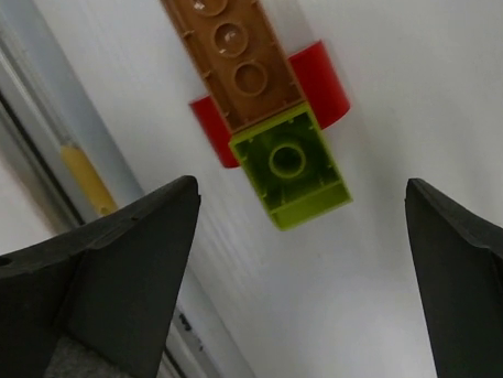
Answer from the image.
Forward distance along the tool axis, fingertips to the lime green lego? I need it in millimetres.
15mm.
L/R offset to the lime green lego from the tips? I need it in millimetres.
Left by 7mm.
